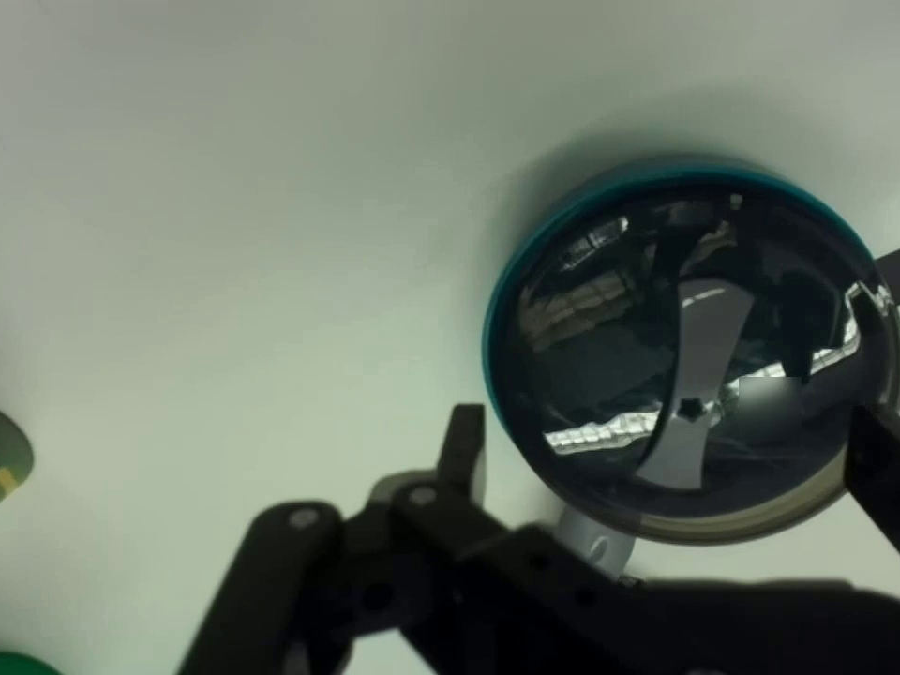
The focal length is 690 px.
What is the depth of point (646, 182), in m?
0.17
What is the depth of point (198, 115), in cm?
19.7
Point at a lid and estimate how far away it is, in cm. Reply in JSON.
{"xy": [697, 331], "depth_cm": 18.0}
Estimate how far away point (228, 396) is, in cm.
24.4
